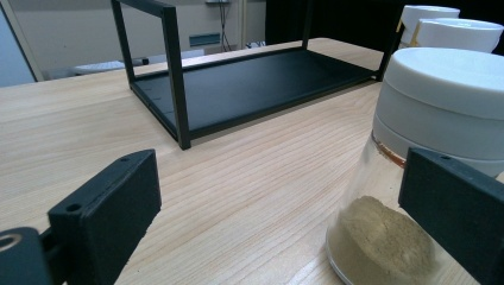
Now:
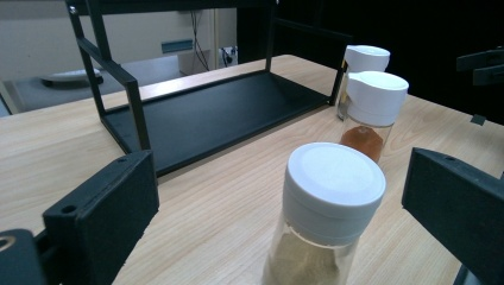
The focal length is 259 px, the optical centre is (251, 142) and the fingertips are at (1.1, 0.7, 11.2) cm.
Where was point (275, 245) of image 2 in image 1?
[345, 205]
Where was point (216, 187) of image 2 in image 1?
[257, 151]
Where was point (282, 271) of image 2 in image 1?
[358, 234]
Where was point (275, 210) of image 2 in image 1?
[328, 178]
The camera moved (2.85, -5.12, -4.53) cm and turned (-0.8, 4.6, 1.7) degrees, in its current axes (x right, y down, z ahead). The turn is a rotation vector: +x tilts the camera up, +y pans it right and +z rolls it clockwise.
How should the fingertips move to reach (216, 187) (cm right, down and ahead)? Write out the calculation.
Same point in image 1: (257, 151)
Lens distortion: small
Corrected for the turn = (257, 151) rotated by (0.8, -4.6, -1.7) degrees = (236, 148)
Disparity in y = 148 − 187 = -39 px
Pixels from centre = 148 − 142 = 6 px
Depth = (focal length × move down − pixels from centre × move ahead) ÷ disparity = (259 × (-5.12) − 6 × (-4.53)) ÷ (-39) = (-1326.08 − (-27.18)) ÷ (-39) = -1298.9 ÷ (-39) = 33.3 cm
Right of the camera = (x − centre x) × depth ÷ focal length = (216 − 251) × 33.3 ÷ 259 = -4.5 cm
Down from the camera = (y − centre y) × depth ÷ focal length = (187 − 142) × 33.3 ÷ 259 = 5.8 cm
Offset = (right, down, depth) − fingertips = (-4.5, 5.8, 33.3) − (1.1, 0.7, 11.2) = (-5.6, 5.1, 22.1) cm
Would the fingertips close on that exact spot? no
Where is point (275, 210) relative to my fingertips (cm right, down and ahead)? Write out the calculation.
Same point in image 1: (328, 178)
Lens distortion: small
Corrected for the turn = (328, 178) rotated by (0.8, -4.6, -1.7) degrees = (307, 172)
Disparity in y = 172 − 210 = -38 px
Pixels from centre = 172 − 142 = 30 px
Depth = (focal length × move down − pixels from centre × move ahead) ÷ disparity = (259 × (-5.12) − 30 × (-4.53)) ÷ (-38) = (-1326.08 − (-135.9)) ÷ (-38) = -1190.18 ÷ (-38) = 31.3 cm
Right of the camera = (x − centre x) × depth ÷ focal length = (275 − 251) × 31.3 ÷ 259 = 2.9 cm
Down from the camera = (y − centre y) × depth ÷ focal length = (210 − 142) × 31.3 ÷ 259 = 8.2 cm
Offset = (right, down, depth) − fingertips = (2.9, 8.2, 31.3) − (1.1, 0.7, 11.2) = (1.8, 7.5, 20.1) cm
Would the fingertips close on that exact spot? no
